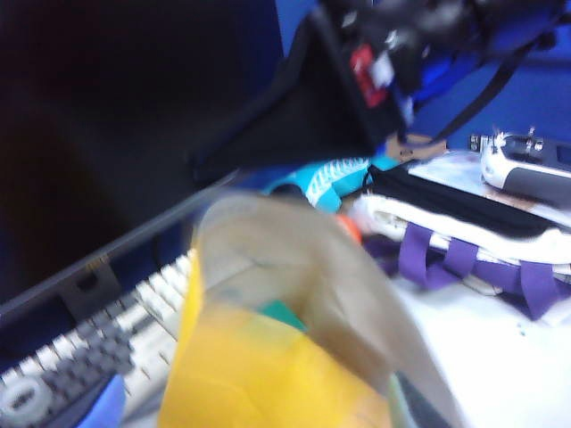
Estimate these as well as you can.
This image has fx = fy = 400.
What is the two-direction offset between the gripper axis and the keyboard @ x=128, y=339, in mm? 188 millimeters to the left, 281 millimeters down
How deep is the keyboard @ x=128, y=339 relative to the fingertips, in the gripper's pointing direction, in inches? 11.1 inches
